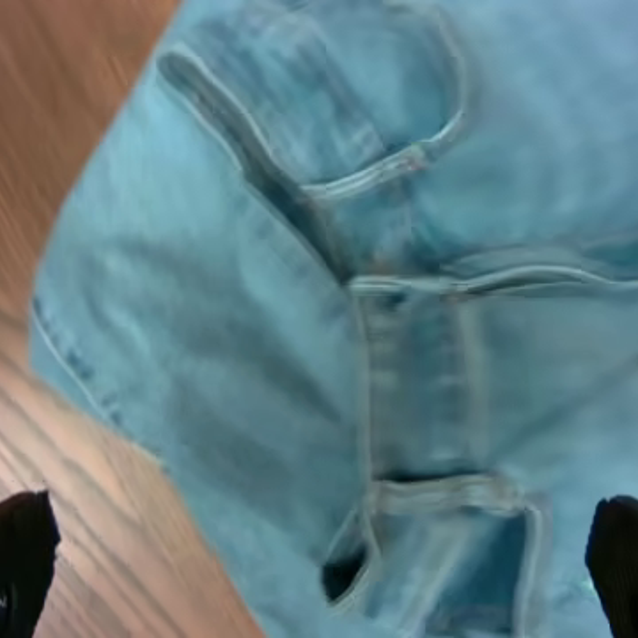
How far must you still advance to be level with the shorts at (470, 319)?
About 7.0 in
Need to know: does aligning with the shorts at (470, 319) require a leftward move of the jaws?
No
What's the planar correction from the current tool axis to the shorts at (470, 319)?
Right 2.8 in, then down 1.7 in
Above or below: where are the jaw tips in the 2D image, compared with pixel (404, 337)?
Below
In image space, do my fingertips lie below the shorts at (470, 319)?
Yes
